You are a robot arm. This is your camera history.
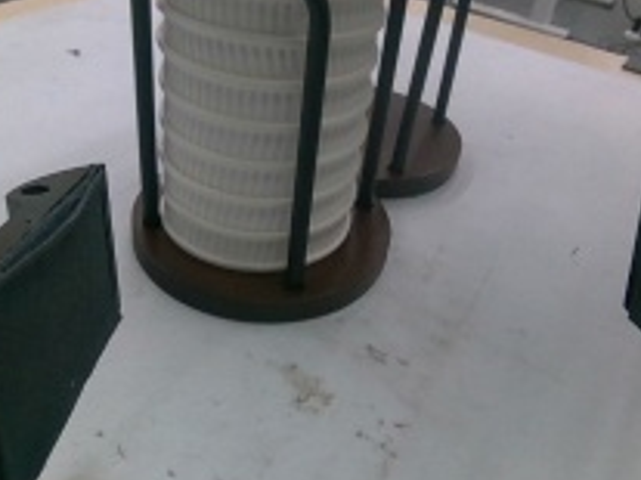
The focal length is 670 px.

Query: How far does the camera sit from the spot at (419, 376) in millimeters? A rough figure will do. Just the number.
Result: 238
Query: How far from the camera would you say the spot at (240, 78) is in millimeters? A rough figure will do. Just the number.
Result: 207
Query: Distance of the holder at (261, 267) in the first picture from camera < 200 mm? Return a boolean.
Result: false
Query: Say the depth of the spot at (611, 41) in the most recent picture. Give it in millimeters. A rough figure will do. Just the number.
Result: 2658
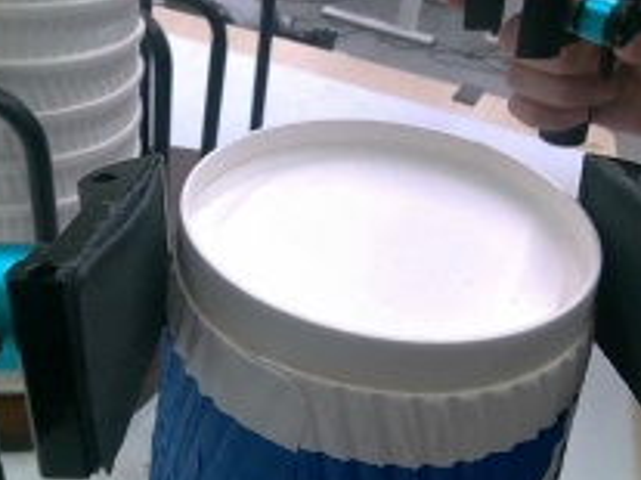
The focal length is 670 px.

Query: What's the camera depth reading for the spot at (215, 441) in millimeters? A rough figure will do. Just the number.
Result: 85
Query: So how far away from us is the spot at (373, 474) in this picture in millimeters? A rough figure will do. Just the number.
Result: 77
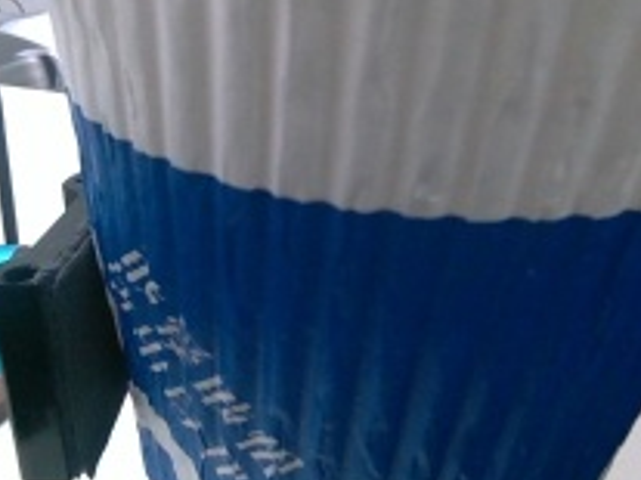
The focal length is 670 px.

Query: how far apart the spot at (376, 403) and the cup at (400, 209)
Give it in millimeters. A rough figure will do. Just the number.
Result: 21
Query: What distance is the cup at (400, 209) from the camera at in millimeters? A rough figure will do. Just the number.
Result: 53
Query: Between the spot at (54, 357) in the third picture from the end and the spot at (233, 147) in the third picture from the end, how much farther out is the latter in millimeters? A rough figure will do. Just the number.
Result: 138
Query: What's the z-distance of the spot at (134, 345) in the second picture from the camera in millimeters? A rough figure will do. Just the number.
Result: 87
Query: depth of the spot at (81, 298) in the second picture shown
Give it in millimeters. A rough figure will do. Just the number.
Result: 71
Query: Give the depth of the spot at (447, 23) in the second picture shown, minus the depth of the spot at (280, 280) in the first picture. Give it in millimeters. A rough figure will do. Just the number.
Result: 2799
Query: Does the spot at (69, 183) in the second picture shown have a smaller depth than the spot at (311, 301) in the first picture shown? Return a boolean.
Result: true
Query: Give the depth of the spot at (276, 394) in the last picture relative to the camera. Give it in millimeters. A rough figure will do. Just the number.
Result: 66
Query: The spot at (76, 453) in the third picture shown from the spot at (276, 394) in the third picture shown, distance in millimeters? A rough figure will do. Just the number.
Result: 29
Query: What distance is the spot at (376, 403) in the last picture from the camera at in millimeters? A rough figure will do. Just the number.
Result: 64
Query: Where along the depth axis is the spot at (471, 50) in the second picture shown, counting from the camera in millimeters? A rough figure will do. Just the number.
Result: 2818
